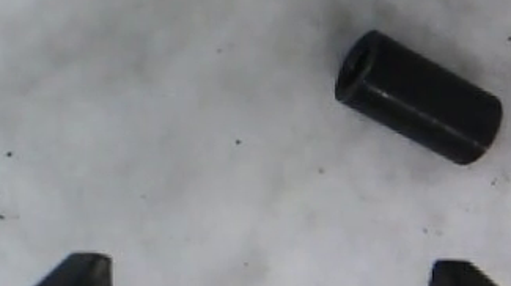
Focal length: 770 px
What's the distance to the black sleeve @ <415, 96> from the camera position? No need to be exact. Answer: Its depth is about 6 inches.
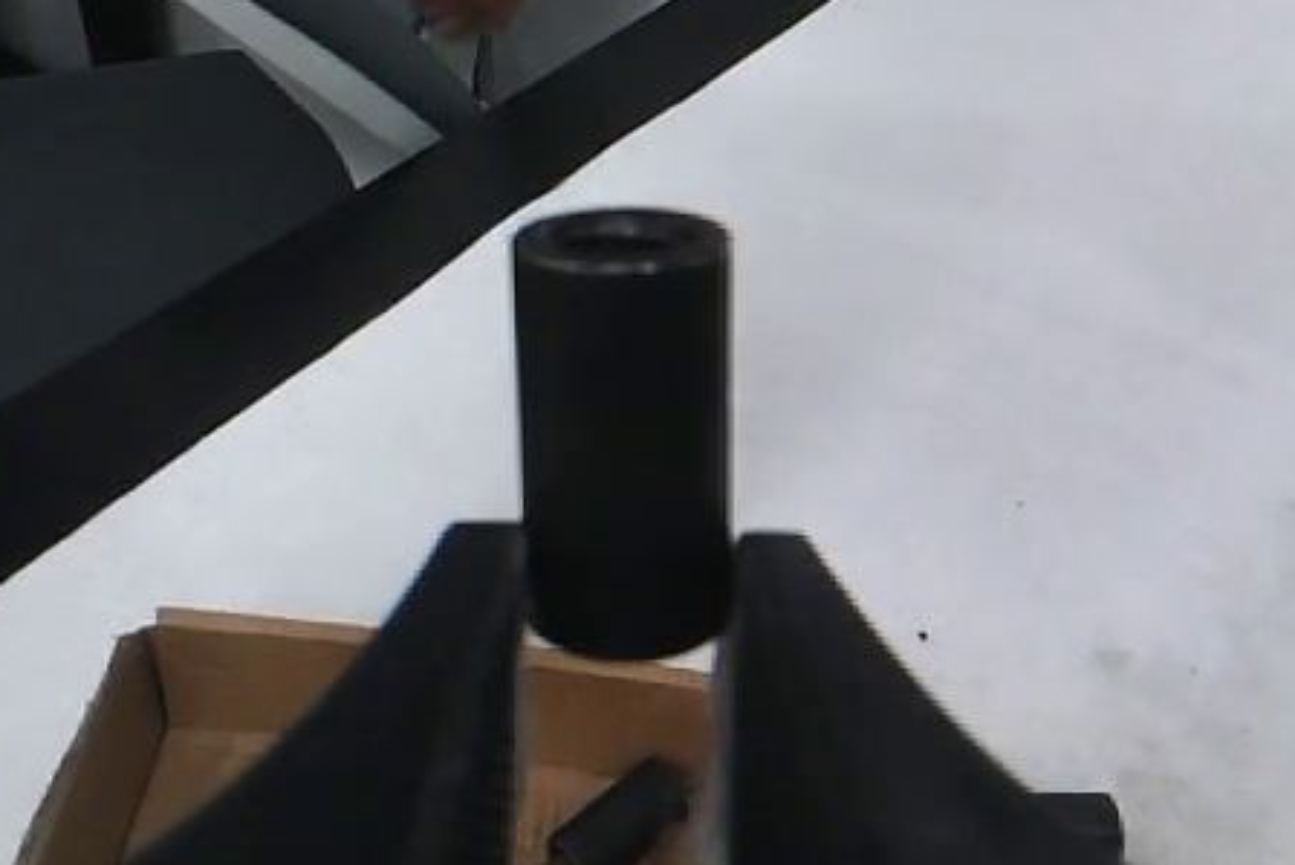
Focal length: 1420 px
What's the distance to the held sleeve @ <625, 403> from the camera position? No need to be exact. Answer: Its depth is about 4 inches.
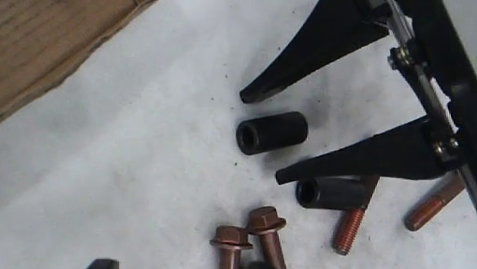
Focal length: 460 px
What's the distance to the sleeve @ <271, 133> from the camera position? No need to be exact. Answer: Its depth is about 9 inches.
